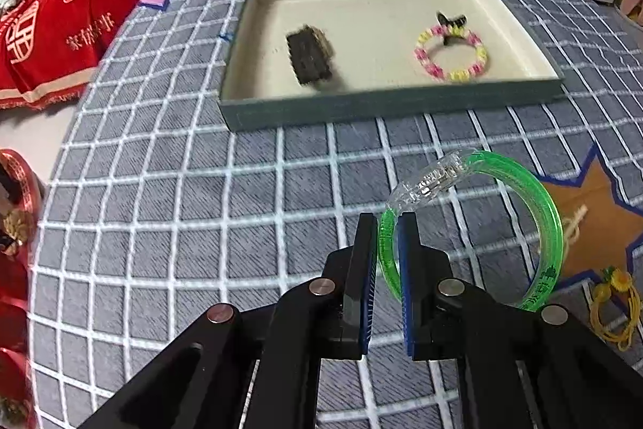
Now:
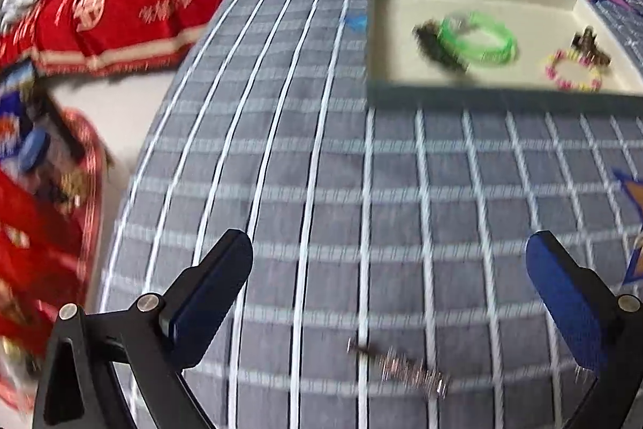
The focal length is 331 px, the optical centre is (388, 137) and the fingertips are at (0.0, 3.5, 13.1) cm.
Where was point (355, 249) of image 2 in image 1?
[215, 280]
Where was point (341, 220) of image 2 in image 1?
[202, 251]
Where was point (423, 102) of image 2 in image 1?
[285, 116]
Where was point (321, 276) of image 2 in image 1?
[186, 309]
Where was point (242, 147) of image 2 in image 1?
[122, 182]
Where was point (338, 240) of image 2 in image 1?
[199, 272]
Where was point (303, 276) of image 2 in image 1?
[173, 310]
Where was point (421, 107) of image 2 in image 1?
[282, 123]
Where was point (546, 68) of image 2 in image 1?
[424, 62]
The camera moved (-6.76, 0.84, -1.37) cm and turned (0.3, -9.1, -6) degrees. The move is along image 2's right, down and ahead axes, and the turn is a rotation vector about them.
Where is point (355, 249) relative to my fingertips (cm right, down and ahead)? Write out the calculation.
Same point in image 1: (215, 280)
Lens distortion: too large to triangulate
Estimated depth ≈ 20.2 cm
Right of the camera ≈ -2.1 cm
Down from the camera ≈ 7.1 cm
From the fingertips = (right, down, depth) − fingertips = (-2.1, 7.1, 20.2) − (0.0, 3.5, 13.1) = (-2.1, 3.6, 7.1) cm
Would closing now pinch that exact spot? no
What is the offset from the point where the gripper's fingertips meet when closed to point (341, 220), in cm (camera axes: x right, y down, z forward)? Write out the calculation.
Same point in image 1: (202, 251)
Lens distortion: too large to triangulate
Estimated depth ≈ 21.5 cm
Right of the camera ≈ -3.1 cm
Down from the camera ≈ 5.6 cm
From the fingertips = (right, down, depth) − fingertips = (-3.1, 5.6, 21.5) − (0.0, 3.5, 13.1) = (-3.1, 2.1, 8.4) cm
Would closing now pinch that exact spot? no
